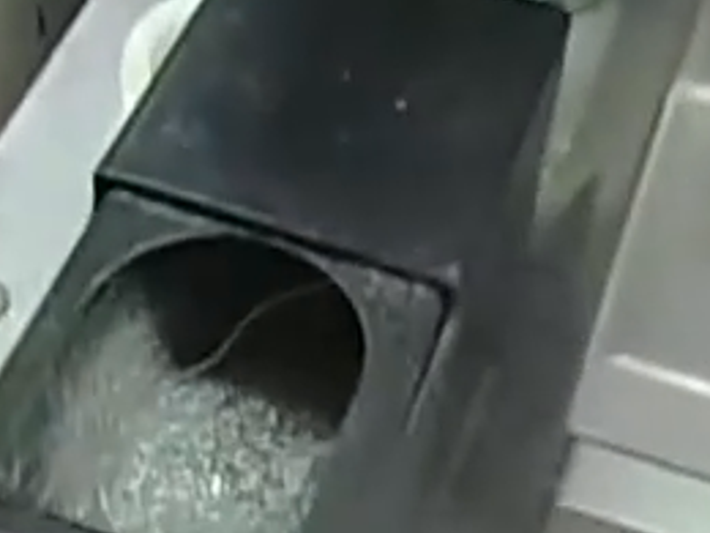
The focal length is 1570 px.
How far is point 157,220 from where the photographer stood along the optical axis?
21.7 cm

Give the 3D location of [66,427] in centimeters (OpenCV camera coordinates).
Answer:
(-4.2, 2.3, 22.7)

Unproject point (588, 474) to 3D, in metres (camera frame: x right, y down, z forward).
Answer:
(0.029, 0.026, 0.202)

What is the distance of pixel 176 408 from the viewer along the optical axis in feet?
0.863

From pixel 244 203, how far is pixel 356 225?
0.016m

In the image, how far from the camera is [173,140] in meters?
0.223

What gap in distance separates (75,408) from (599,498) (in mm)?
78

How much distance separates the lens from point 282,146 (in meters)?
0.224

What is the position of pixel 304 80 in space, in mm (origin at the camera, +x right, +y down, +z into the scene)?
(-8, -27, 232)

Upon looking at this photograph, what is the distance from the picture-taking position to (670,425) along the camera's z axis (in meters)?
0.209

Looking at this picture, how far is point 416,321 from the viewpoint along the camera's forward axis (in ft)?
0.688

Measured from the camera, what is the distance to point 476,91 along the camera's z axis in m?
0.231

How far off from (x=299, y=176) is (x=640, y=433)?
0.191 ft

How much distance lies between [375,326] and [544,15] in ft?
0.210

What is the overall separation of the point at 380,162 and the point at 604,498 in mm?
57

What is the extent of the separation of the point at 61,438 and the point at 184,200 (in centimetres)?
3.9

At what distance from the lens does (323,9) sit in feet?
0.791

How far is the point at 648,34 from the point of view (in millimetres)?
295
